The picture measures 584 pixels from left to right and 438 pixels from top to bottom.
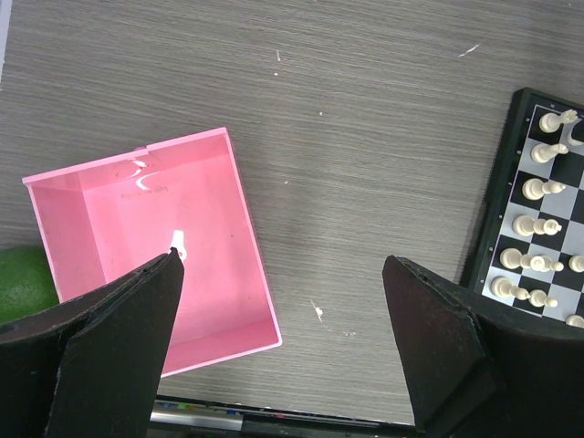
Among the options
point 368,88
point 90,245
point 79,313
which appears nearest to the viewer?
point 79,313

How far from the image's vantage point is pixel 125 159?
0.252m

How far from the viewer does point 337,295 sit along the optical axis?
34.3cm

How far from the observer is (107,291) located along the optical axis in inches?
3.90

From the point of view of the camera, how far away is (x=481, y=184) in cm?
34.9

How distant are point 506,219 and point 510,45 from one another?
0.173 metres

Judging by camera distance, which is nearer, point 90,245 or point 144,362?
point 144,362

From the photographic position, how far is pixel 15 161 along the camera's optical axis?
1.055 feet

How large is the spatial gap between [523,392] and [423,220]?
296mm

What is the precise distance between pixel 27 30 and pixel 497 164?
0.453 metres

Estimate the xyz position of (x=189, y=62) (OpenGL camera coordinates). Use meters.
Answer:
(-0.096, 0.147, -0.331)

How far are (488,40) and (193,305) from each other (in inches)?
15.04

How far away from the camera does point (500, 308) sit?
8.8cm

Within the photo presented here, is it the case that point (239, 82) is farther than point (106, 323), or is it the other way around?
point (239, 82)

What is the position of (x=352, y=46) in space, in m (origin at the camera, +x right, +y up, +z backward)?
(0.057, 0.166, -0.339)

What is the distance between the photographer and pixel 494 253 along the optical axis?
1.095 feet

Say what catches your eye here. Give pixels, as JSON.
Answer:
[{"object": "pink box", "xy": [245, 228]}]

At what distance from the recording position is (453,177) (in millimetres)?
347
